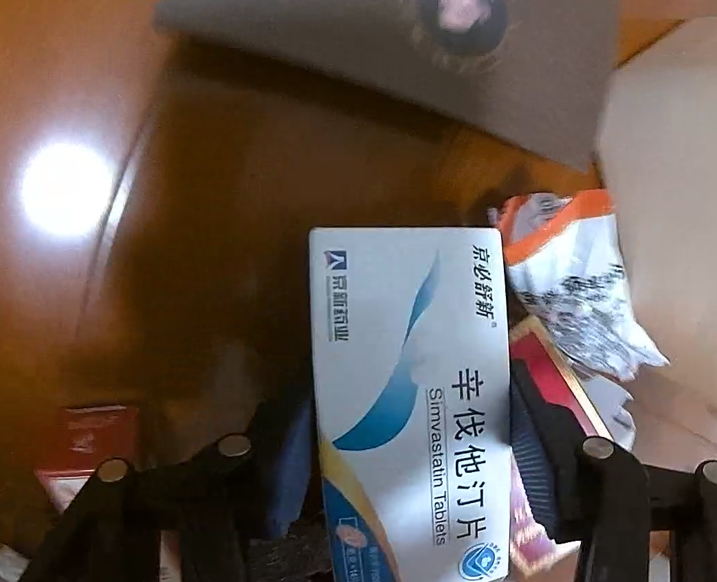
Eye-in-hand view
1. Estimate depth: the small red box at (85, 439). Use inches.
Roughly 3.5 inches from the viewpoint.
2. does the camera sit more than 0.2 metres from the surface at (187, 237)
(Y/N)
N
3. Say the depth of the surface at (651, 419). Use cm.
Close to 24.0 centimetres.
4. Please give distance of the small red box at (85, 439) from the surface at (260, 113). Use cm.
I'd say 9.4 centimetres.
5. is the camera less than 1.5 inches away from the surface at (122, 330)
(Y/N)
N
